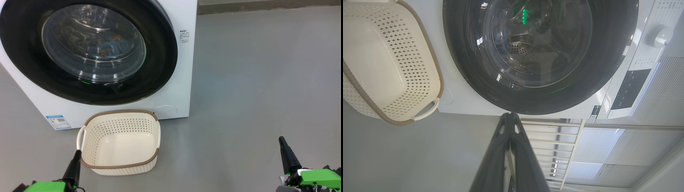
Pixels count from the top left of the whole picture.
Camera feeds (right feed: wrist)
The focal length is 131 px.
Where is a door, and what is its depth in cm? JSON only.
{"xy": [471, 67], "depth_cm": 39.2}
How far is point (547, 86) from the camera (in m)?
0.42
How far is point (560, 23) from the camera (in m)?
0.36
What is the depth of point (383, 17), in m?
0.32
